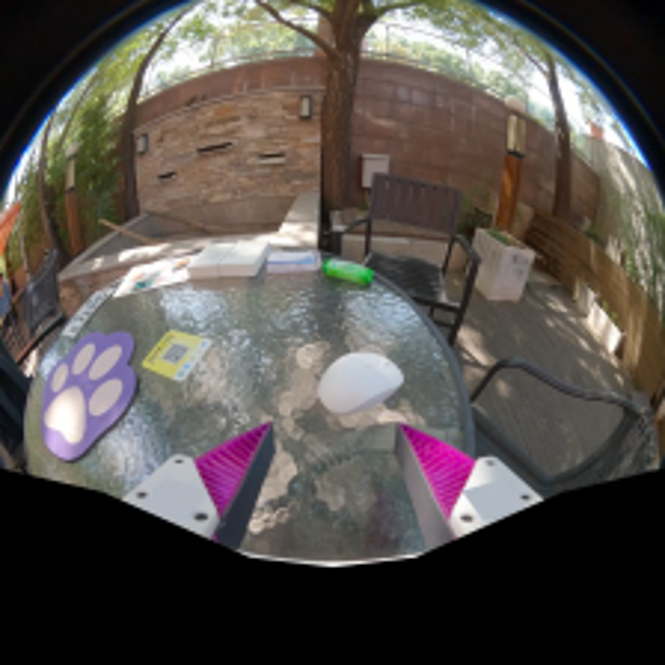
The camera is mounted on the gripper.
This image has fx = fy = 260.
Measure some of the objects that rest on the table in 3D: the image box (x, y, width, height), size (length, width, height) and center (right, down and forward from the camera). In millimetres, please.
- white computer mouse: [318, 353, 86, 63]; [86, 48, 38]; [29, 55, 265] mm

